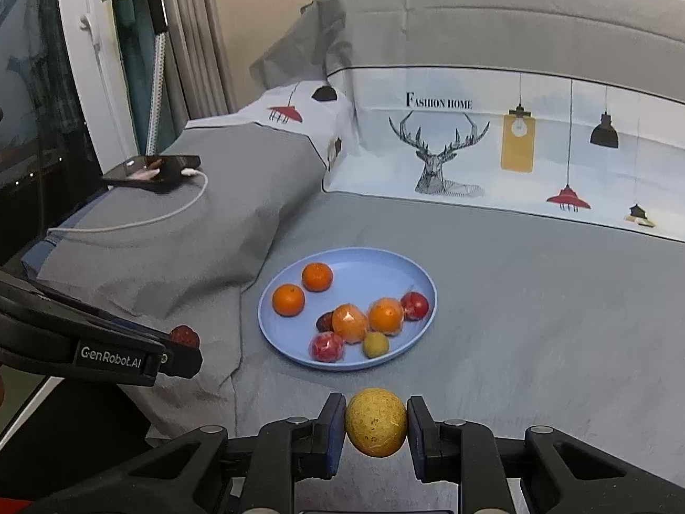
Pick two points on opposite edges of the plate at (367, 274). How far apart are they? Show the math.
True size: about 19.3 cm
Edge pixels: (258, 319), (436, 299)
Apparent size = sqrt((436 - 258)^2 + (319 - 299)^2) = 179 px
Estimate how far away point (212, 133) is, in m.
0.532
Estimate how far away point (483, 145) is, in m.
0.662
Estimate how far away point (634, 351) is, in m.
0.362
